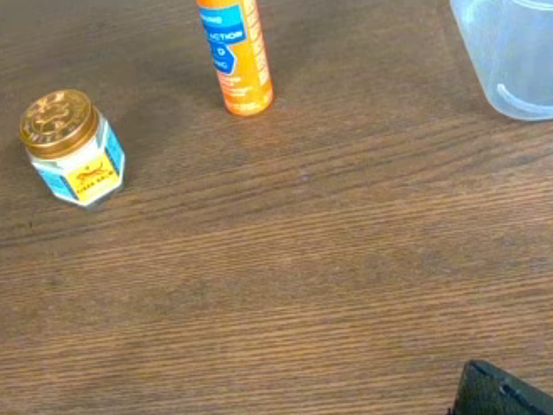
[request] How far does point 232,402 lie from the point of view of this shot in m? A rough figure will do.
[reply] 0.21 m
[request] point 429,168 further from lens than point 242,393
[reply] yes
[request] What is the direct line distance between point 321,207 and point 431,276 in m? A rough figure will do.
[reply] 0.06 m
[request] farther from camera: point 431,276 than point 15,0?
[reply] no
[request] Depth estimate for point 444,2, please. (Unit: m) A rough figure will do.
[reply] 0.34 m
[request] What's the spatial distance between point 429,168 and point 15,0 in m? A rough figure will do.
[reply] 0.38 m
